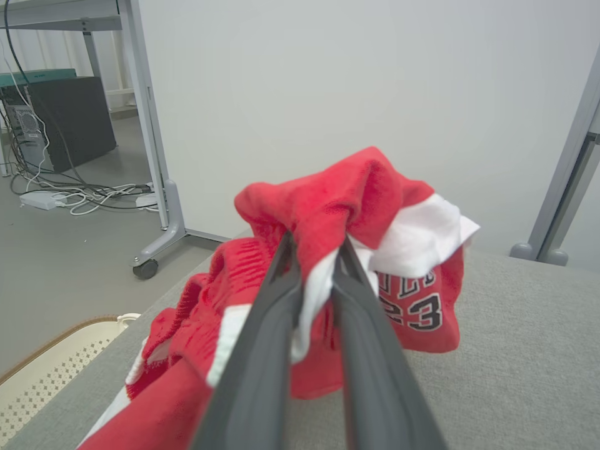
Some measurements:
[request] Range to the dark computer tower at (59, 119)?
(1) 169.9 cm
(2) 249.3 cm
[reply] (1)
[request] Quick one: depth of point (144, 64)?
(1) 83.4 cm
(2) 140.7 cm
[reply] (1)
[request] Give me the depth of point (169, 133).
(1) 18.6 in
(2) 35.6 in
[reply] (2)
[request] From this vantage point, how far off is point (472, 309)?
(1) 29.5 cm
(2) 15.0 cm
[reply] (1)
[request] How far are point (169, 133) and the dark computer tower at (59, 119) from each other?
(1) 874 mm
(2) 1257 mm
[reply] (2)
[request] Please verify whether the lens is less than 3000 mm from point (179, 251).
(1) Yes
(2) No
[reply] (1)
